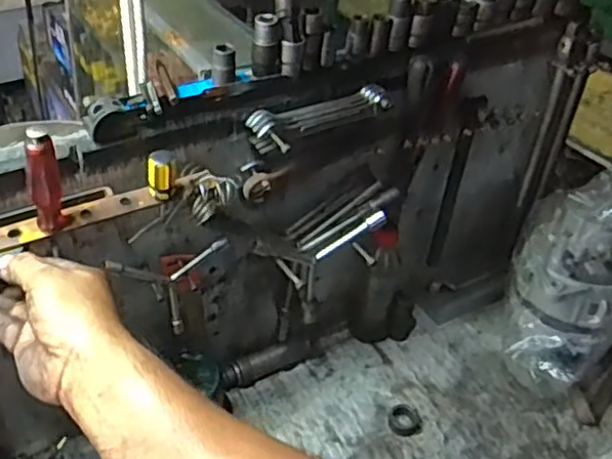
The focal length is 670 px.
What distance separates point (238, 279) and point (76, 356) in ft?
1.099

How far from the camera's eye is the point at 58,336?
47.1 centimetres

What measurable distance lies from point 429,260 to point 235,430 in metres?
0.562

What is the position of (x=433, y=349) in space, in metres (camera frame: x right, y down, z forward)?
(0.167, 0.156, 0.950)

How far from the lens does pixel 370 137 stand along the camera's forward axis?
2.456 ft

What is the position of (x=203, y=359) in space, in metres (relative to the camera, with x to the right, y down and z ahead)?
(-0.122, 0.147, 0.803)

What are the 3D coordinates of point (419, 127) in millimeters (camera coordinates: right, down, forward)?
(126, -118, 760)

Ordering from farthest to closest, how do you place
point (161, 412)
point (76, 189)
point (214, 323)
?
point (214, 323) > point (76, 189) > point (161, 412)

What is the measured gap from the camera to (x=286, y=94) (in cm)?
65.7

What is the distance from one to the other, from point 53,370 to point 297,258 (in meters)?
0.317

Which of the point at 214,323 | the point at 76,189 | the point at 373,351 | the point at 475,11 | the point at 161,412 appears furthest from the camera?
the point at 373,351

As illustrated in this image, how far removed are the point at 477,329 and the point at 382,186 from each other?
0.304m

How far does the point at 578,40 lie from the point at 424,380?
1.540 feet

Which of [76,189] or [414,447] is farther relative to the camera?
[414,447]

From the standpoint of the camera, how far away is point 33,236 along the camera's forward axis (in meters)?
0.547

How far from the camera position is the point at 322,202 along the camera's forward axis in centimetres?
77.2

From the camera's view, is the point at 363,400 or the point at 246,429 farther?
the point at 363,400

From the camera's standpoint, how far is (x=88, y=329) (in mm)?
466

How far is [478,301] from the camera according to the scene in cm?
98.0

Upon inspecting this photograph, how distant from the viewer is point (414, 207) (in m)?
0.914

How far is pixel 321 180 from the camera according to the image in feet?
2.477

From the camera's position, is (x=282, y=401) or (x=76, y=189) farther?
(x=282, y=401)

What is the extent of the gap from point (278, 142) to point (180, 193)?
0.334ft
